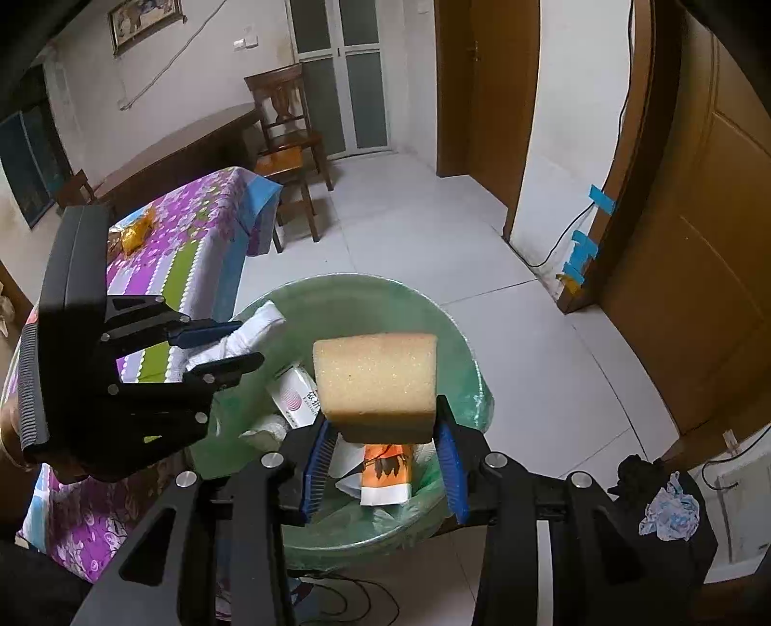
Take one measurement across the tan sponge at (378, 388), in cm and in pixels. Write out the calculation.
Physical size ≈ 3.8 cm
Opposite edges: (318, 388), (435, 388)
Size in pixels = 435 - 318 = 117 px
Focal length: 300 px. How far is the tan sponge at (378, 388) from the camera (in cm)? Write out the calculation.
Depth = focal length × physical size / size in pixels = 300 × 3.8 / 117 = 9.7 cm
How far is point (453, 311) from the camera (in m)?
1.198
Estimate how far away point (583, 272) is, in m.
0.951
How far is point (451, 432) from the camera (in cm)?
8.7
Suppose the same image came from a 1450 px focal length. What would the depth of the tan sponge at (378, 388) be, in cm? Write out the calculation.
Depth = focal length × physical size / size in pixels = 1450 × 3.8 / 117 = 47.1 cm
